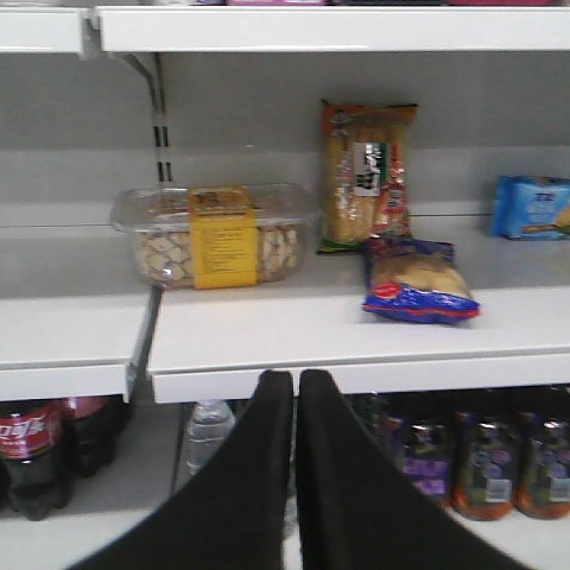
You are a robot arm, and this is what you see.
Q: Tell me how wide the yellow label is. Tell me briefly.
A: My estimate is 7.3 cm.
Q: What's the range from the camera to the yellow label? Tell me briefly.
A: I'd say 64.1 cm.
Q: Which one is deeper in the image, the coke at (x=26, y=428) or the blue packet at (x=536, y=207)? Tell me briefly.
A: The blue packet, by depth.
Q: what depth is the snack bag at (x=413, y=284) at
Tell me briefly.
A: 61.0 cm or so.
